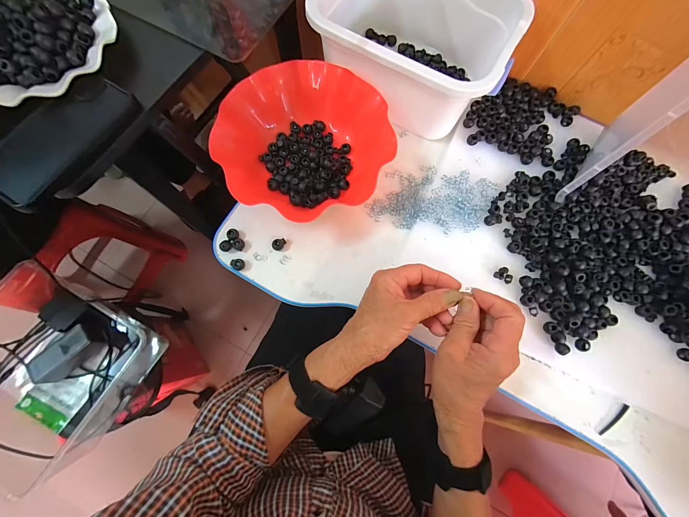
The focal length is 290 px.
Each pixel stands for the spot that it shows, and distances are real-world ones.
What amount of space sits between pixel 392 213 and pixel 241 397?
29.4 centimetres

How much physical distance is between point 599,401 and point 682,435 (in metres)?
0.097

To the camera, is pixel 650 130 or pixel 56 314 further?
pixel 56 314

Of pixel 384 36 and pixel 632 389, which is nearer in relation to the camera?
pixel 632 389

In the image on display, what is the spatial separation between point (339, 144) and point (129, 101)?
256 mm

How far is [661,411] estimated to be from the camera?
356 millimetres

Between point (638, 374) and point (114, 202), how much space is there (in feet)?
4.919

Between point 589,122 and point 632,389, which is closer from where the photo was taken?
point 632,389

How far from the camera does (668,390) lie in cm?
36.1

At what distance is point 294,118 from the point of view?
0.433 metres

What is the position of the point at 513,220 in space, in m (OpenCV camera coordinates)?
(0.233, -0.052, 0.405)

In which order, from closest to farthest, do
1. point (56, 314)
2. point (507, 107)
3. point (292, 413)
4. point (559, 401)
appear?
point (292, 413)
point (559, 401)
point (507, 107)
point (56, 314)

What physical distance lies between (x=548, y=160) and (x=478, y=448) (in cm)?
39.5

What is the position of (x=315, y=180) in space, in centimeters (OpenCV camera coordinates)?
(-4.1, -10.7, 40.7)

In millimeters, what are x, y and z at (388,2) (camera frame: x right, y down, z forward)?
(67, -386, 445)

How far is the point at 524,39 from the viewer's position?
42.6 cm

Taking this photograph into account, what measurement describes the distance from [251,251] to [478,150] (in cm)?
35.7

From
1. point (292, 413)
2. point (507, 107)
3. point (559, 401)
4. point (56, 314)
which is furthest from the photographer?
point (56, 314)

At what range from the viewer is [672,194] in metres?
0.422

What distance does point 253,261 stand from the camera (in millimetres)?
395

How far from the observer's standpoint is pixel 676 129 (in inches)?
15.68

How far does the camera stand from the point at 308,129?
438 millimetres

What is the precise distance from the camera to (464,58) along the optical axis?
0.460 metres
